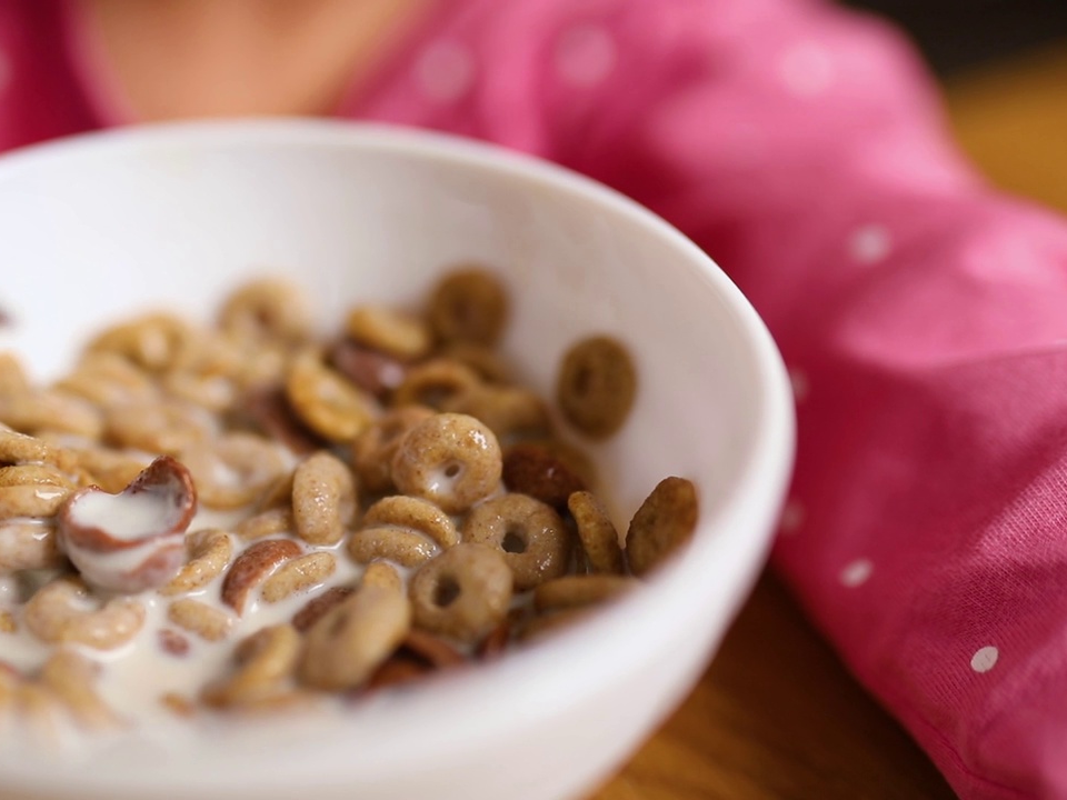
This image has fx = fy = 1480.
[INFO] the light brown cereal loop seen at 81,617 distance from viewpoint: 7in
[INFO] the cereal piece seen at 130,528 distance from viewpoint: 7in
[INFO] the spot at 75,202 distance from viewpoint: 9in
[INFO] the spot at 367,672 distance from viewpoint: 6in
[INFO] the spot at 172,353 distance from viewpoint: 9in
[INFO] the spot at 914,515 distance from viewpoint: 8in
